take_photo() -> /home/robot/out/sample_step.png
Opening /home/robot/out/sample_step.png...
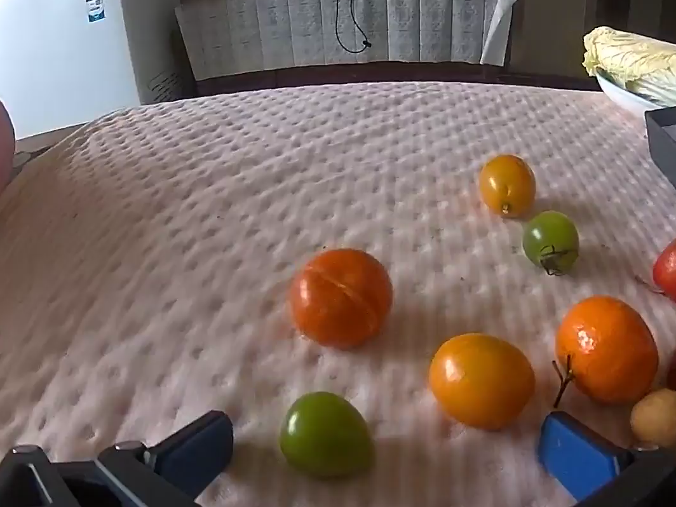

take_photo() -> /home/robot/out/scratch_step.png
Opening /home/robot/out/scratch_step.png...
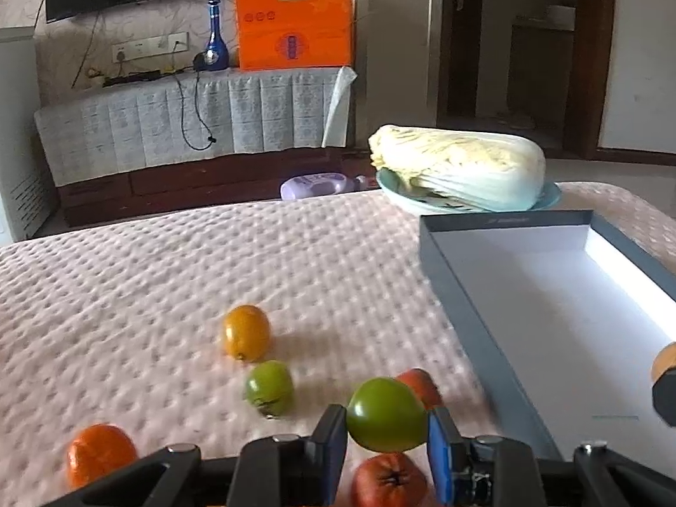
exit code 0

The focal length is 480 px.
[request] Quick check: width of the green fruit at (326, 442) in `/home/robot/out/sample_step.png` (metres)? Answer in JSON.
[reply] {"answer_m": 0.028}
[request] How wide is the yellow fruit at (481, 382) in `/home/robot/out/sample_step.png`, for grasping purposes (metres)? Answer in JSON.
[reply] {"answer_m": 0.035}
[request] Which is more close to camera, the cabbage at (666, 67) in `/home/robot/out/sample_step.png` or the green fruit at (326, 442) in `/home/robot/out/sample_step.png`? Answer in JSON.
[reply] {"answer": "green fruit"}
